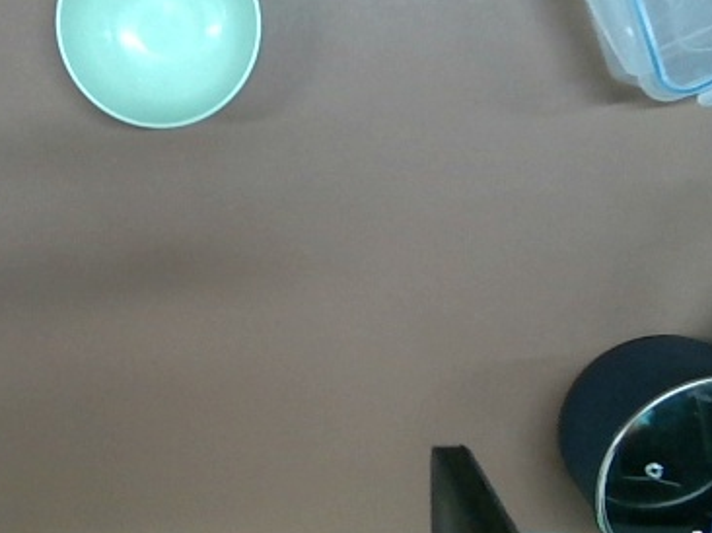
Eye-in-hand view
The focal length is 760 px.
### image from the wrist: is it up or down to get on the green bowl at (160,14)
up

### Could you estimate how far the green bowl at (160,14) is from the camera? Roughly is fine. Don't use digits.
twenty-one inches

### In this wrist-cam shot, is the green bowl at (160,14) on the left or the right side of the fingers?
left

